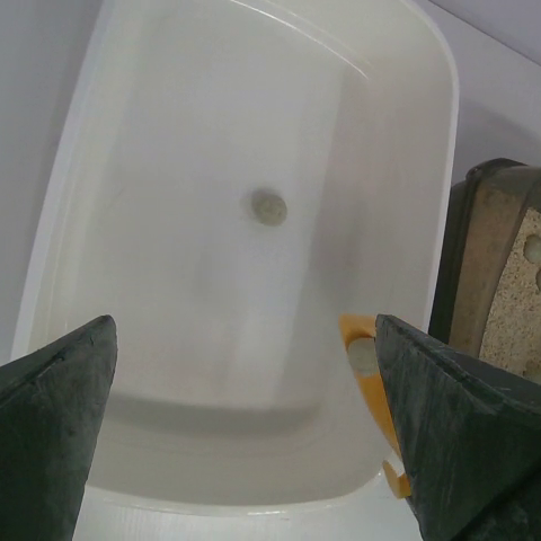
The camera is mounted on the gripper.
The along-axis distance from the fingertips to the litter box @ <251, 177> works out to 26 centimetres.
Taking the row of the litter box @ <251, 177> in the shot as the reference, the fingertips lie below it.
